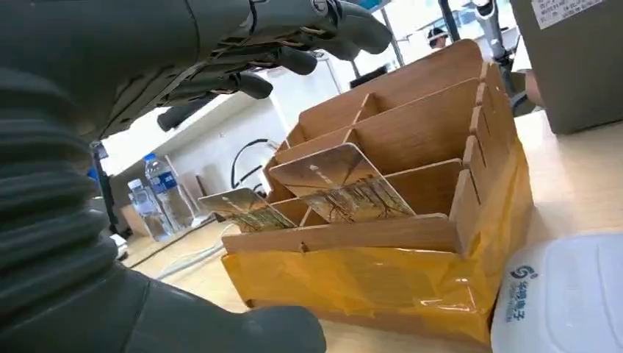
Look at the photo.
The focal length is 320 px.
Input: Measure the straight-line distance from the spot at column 509, row 205 to the spot at column 233, row 262. Give it in inches. Just the number.
Output: 8.0
Input: In this picture, how far from the camera is the spot at column 509, row 205 (inches)? Just the number.
Output: 7.2
Input: Answer this for the image: the spot at column 452, row 250 closer to the camera than the spot at column 343, row 81? Reply YES or NO.
Output: YES
Input: Report the depth value at the spot at column 356, row 191. Give it in inches. Just the number.
Output: 6.2
Input: I'd like the distance from the camera to the spot at column 233, row 262. Give it in inches. Just the number.
Output: 10.2
